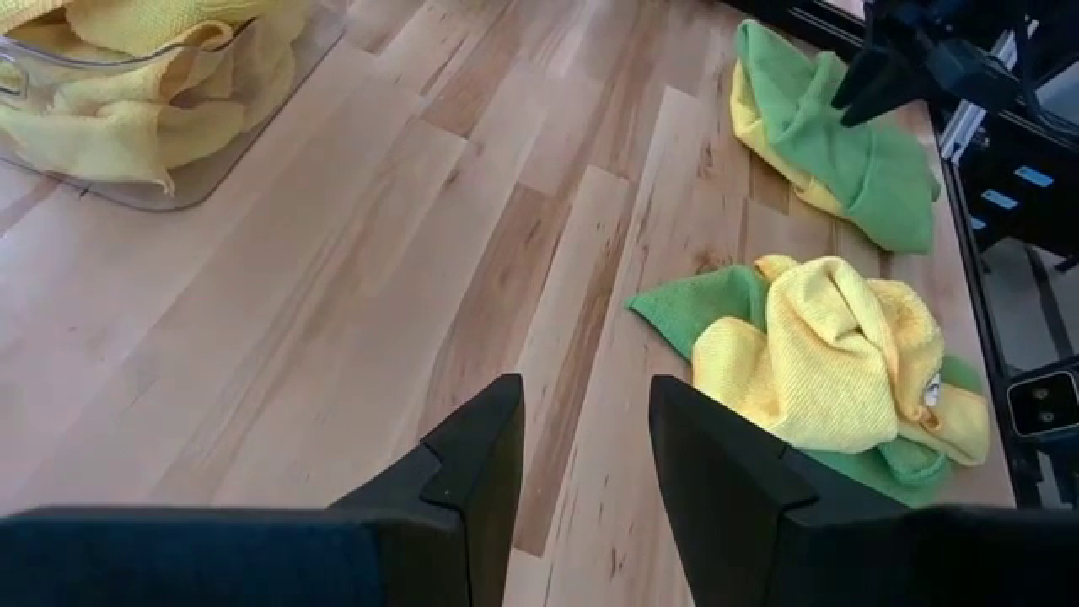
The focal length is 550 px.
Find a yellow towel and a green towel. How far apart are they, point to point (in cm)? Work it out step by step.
Yellow towel: pixel (830, 380), depth ≈ 30.5 cm
Green towel: pixel (867, 161), depth ≈ 48.4 cm
Difference in the image plane ≈ 21.5 cm
Depth difference = 48.4 - 30.5 = 17.9 cm
Total distance = √(difference in the image plane² + depth difference²) = √(21.5² + 17.9²) = 28.0 cm
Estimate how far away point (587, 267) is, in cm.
37.3
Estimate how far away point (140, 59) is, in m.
0.23
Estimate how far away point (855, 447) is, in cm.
29.9
